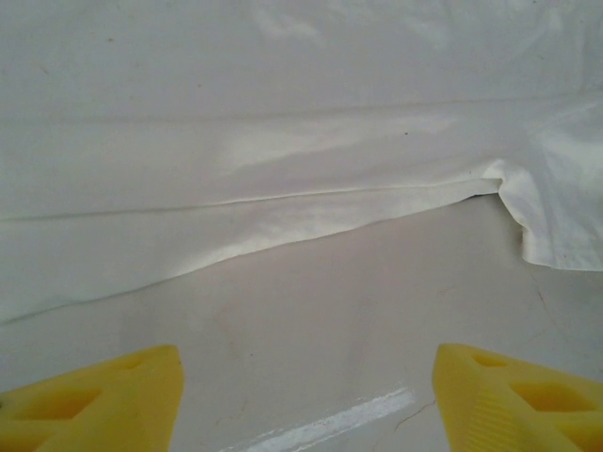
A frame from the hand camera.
[request] Relative to the gripper, how far over to the left or right is the white fabric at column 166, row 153? Report lengths in centimeters. No need to be exact.
[reply] 9 cm left, more or less.
[request] Which direction, up or down in its own view, must the hand go to point right at the white fabric?
[reply] It has to go up to point at the white fabric.
[request] Looking at this photo, what's the depth of the white fabric? Report lengths in centimeters. No need to be exact.
[reply] Looks like 23 cm.
